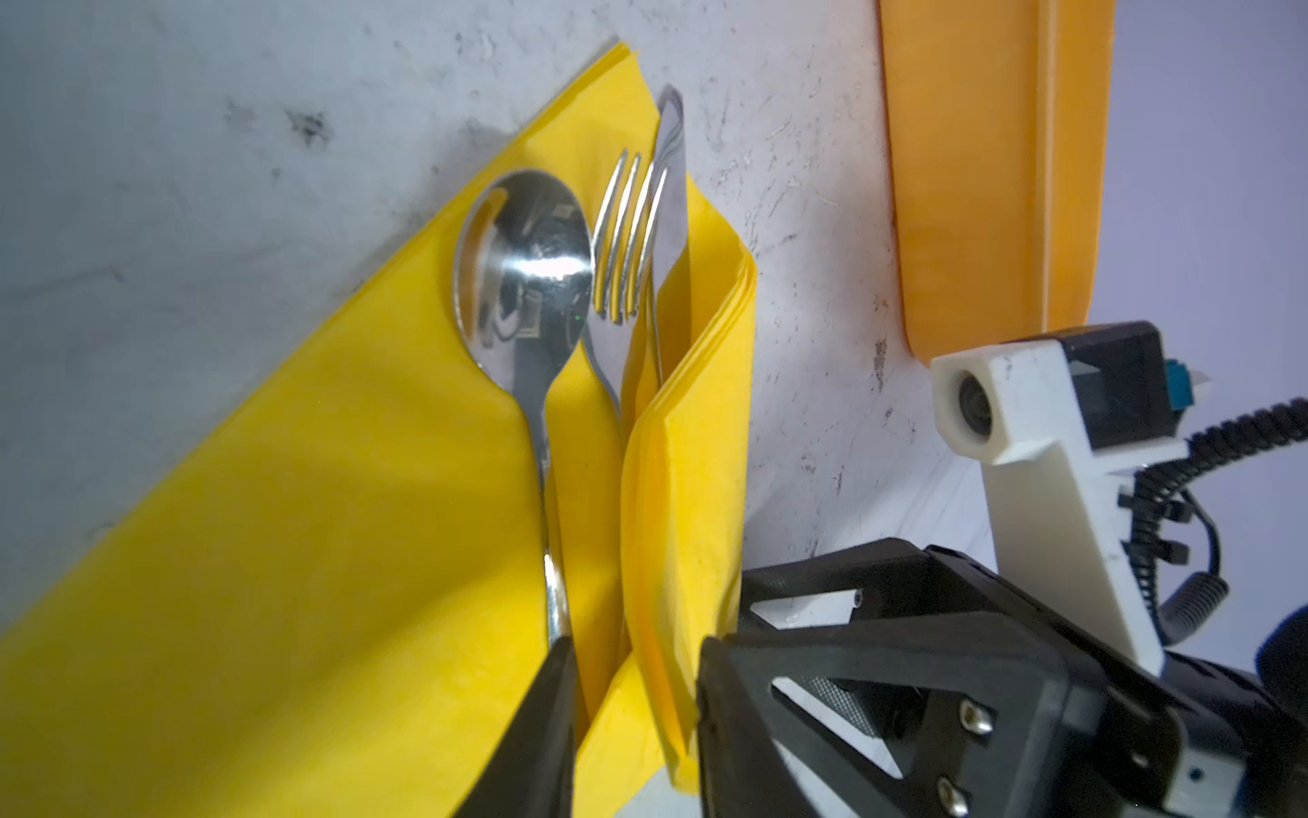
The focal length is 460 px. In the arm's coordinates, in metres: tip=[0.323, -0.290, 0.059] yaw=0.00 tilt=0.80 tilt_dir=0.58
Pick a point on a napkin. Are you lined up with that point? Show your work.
Napkin: at (288, 649)
Where the gripper would land, going straight down: (544, 600)
Offset right in the picture: about -0.055 m
Offset up in the picture: about 0.008 m (as if seen from straight overhead; perspective puts the point's pixel below the landing spot)
Picture right, in the arm's axes = (cos(yaw), sin(yaw)) = (cos(0.00), sin(0.00)) = (1.000, 0.000)
Picture up, in the arm's axes = (-sin(yaw), cos(yaw)) = (0.000, 1.000)
Move = offset right * picture right + offset up * picture up = -0.055 * (1.000, 0.000) + 0.008 * (0.000, 1.000) = (-0.055, 0.008) m
Goal = tip + move = (0.323, -0.290) + (-0.055, 0.008) = (0.268, -0.282) m
Distance to move = sqrt((-0.055)^2 + 0.008^2) = 0.056 m
Lined up (within 0.02 m)? 0.056 >= 0.02, so no
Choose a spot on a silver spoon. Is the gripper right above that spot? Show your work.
Silver spoon: at (524, 260)
Where the gripper would land, going straight down: (544, 600)
Offset right in the picture: about -0.013 m
Offset up in the picture: about 0.079 m
Picture right, in the arm's axes = (cos(yaw), sin(yaw)) = (cos(0.00), sin(0.00)) = (1.000, 0.000)
Picture up, in the arm's axes = (-sin(yaw), cos(yaw)) = (0.000, 1.000)
Move = offset right * picture right + offset up * picture up = -0.013 * (1.000, 0.000) + 0.079 * (0.000, 1.000) = (-0.013, 0.079) m
Goal = tip + move = (0.323, -0.290) + (-0.013, 0.079) = (0.310, -0.211) m
Distance to move = sqrt((-0.013)^2 + 0.079^2) = 0.080 m
Lined up (within 0.02 m)? 0.080 >= 0.02, so no
